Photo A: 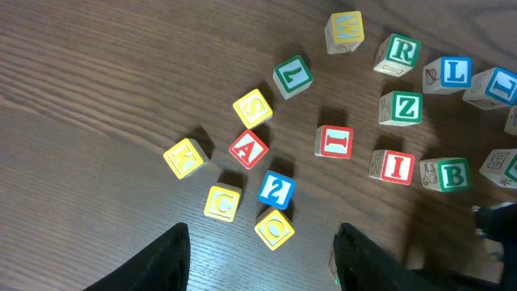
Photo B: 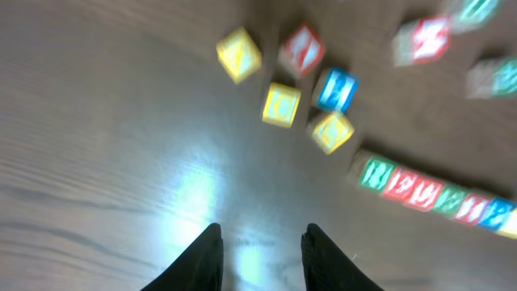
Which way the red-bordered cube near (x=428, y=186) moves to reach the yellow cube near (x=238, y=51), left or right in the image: left.
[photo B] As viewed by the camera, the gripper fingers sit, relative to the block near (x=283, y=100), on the left.
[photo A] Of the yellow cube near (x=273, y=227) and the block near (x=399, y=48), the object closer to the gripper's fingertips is the yellow cube.
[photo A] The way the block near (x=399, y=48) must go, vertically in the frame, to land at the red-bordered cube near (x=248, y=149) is down.
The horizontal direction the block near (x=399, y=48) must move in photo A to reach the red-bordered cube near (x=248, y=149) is left.
